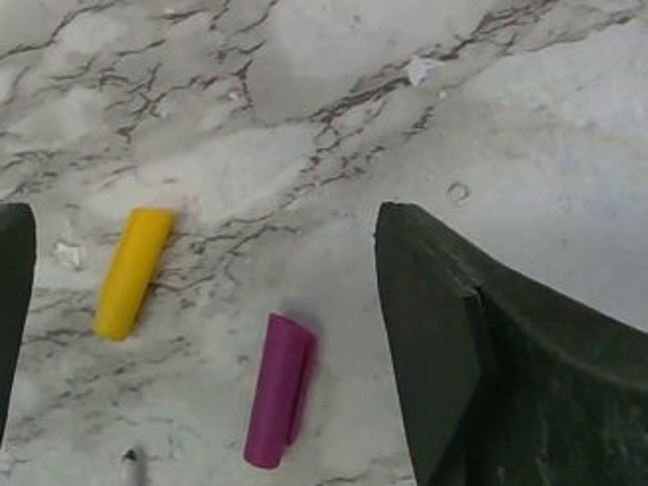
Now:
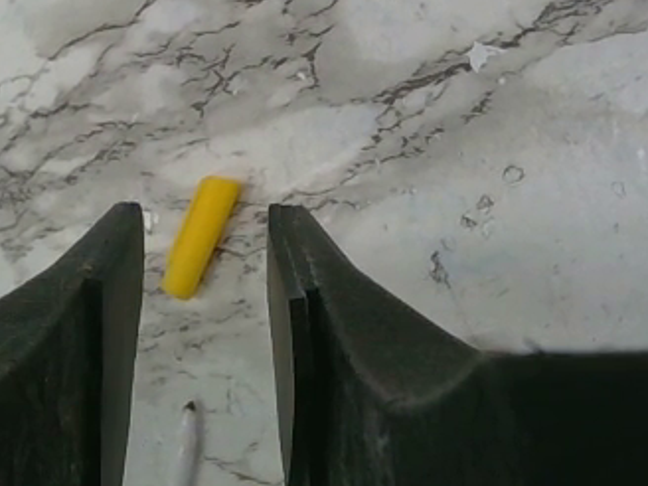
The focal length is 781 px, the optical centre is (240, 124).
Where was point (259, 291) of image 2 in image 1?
[200, 327]
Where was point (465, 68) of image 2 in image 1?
[404, 82]
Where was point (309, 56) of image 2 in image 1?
[240, 74]
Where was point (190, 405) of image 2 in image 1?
[130, 454]
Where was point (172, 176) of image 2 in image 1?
[100, 208]
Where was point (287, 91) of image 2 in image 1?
[219, 113]
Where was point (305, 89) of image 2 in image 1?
[238, 110]
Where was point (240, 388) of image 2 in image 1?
[182, 431]
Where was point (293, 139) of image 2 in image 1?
[227, 163]
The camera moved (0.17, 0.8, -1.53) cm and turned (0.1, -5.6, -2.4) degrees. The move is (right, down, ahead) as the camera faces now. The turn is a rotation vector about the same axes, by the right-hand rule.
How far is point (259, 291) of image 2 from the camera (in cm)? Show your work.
Same point in image 1: (200, 327)
Lens distortion: small
Corrected for the turn = (200, 327) rotated by (-0.1, 5.6, 2.4) degrees = (268, 328)
Shift in y = 328 - 291 = 37 px
Pixels from centre = 328 - 124 = 204 px
Depth = (focal length * move down - pixels from centre * move ahead) / shift = (781 * 0.8 - 204 * (-1.53)) / 37 = (624.8 - (-312.12)) / 37 = 936.92 / 37 = 25.3 cm
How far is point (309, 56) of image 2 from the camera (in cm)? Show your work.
Same point in image 1: (240, 74)
Lens distortion: small
Corrected for the turn = (240, 74) rotated by (-0.1, 5.6, 2.4) degrees = (319, 77)
Shift in y = 77 - 56 = 21 px
Pixels from centre = 77 - 124 = -47 px
Depth = (focal length * move down - pixels from centre * move ahead) / shift = (781 * 0.8 - (-47) * (-1.53)) / 21 = (624.8 - 71.91) / 21 = 552.89 / 21 = 26.3 cm
